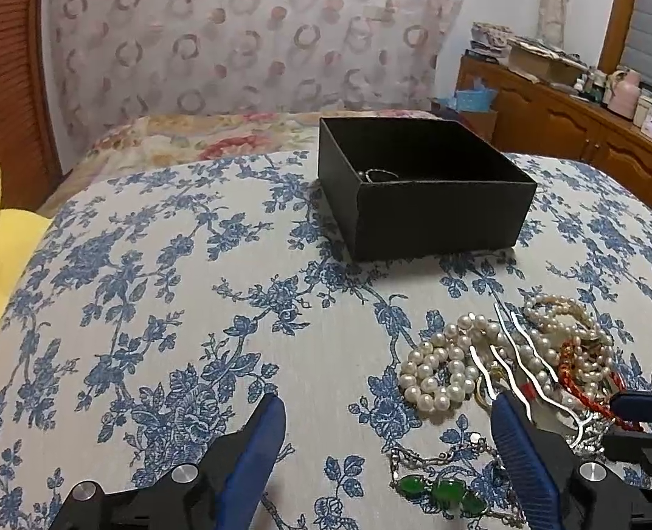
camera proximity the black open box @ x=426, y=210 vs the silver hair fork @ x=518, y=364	the silver hair fork
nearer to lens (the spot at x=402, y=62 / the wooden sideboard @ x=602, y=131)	the wooden sideboard @ x=602, y=131
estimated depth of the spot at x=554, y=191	13.7 inches
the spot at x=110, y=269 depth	9.1 inches
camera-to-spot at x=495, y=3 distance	69.2 inches
